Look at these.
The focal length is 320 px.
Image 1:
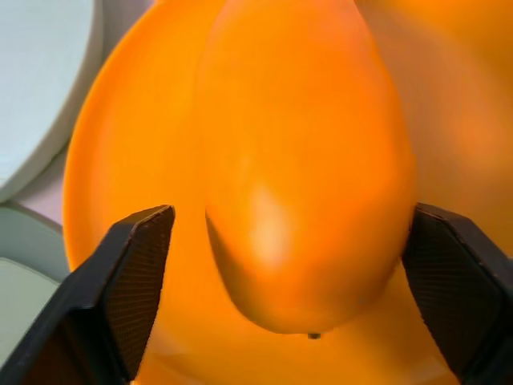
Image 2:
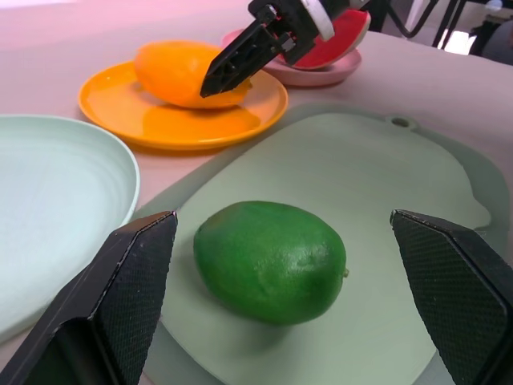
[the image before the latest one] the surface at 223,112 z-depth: 8 centimetres.
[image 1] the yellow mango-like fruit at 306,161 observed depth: 7 centimetres.
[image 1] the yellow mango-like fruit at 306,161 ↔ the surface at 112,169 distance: 10 centimetres.
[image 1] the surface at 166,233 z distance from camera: 9 centimetres.
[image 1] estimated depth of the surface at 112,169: 14 centimetres.
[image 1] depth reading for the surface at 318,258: 7 centimetres.
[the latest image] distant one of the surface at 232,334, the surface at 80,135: The surface at 80,135.
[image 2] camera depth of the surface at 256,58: 26 centimetres.
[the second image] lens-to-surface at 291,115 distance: 32 centimetres.
